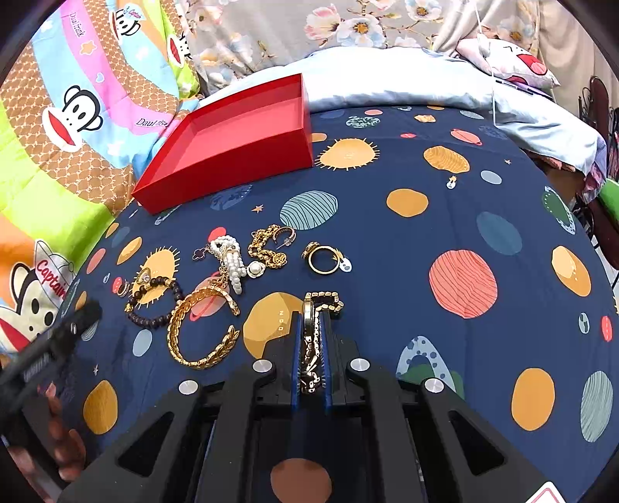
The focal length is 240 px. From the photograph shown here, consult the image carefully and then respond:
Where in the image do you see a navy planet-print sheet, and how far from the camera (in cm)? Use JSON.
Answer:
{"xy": [387, 240], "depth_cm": 15.7}

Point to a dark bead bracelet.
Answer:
(155,300)

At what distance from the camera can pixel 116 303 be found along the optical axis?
0.185 meters

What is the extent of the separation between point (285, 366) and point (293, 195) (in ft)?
0.554

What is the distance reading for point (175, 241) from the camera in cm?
22.0

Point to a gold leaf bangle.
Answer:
(201, 333)

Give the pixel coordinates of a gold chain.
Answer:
[267, 248]

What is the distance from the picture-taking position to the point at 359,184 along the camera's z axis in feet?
0.669

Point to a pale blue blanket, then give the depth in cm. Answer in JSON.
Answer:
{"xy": [387, 77], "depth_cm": 41.0}

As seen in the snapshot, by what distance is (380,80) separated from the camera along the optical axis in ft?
1.299

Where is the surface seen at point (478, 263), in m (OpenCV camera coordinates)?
(0.108, 0.002, 0.127)

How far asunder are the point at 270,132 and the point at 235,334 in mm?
291

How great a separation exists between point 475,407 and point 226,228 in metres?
0.227

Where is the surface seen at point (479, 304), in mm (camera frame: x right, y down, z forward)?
(96, 25, 111)

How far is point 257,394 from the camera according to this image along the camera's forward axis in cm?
6.3

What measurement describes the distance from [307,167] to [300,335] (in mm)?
194

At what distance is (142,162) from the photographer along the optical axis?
16.08 inches

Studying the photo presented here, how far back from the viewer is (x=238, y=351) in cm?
13.0

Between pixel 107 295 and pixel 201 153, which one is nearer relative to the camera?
pixel 107 295

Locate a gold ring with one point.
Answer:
[324, 259]

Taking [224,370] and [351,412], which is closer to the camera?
[351,412]

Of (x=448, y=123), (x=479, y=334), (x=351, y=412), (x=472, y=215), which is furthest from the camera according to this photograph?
(x=448, y=123)

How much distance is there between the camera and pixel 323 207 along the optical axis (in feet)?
0.635
